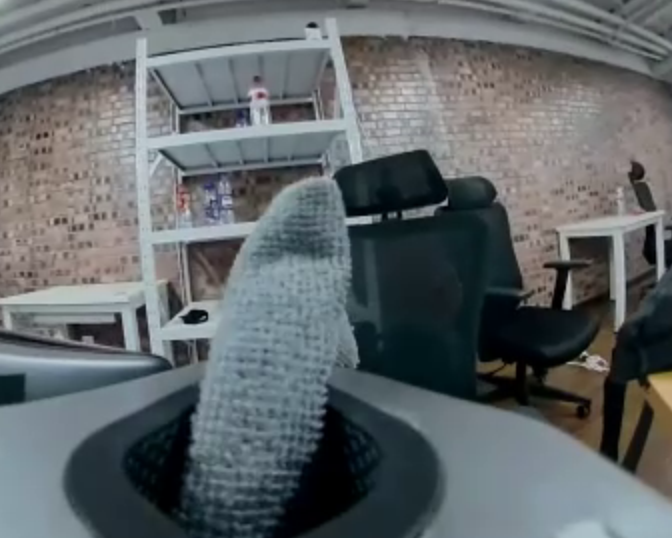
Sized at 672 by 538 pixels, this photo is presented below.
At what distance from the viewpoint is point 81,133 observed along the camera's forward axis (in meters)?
1.452

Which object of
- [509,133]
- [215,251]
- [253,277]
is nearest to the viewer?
[253,277]

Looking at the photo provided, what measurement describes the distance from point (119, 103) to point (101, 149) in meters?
0.353

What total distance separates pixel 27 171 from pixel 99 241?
2.776 ft

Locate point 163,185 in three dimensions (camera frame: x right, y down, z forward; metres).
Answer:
(-1.073, -0.504, 1.628)

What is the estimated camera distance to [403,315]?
778 mm

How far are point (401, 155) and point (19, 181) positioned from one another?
8.266ft

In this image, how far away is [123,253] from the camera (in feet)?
5.355

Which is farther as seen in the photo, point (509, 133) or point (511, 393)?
point (509, 133)

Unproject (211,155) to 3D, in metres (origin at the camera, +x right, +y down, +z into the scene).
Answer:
(-0.635, -0.582, 1.386)

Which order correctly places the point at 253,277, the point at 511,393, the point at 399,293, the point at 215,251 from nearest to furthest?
1. the point at 253,277
2. the point at 399,293
3. the point at 511,393
4. the point at 215,251

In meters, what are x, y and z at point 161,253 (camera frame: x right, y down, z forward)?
(-1.084, -0.070, 1.687)

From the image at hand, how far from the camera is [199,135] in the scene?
1081 millimetres

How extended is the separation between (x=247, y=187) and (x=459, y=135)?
5.088 ft

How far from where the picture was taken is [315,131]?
1.208 meters

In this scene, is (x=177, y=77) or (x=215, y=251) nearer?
(x=177, y=77)

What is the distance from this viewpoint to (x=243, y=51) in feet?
3.577

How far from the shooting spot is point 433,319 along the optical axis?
0.746m

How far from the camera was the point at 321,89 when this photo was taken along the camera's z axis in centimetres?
179.0

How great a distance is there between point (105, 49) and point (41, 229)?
4.680 feet

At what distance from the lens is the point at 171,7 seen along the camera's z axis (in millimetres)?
1265

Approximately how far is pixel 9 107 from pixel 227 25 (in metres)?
1.898

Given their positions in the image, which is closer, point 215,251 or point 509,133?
point 215,251
